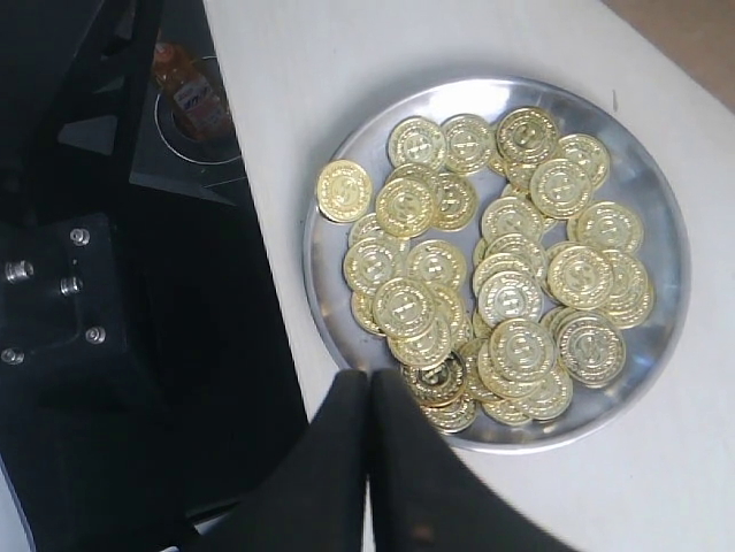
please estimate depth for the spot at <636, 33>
0.339 m

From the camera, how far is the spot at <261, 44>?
0.341 m

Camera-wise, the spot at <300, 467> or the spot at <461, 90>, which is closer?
the spot at <300, 467>

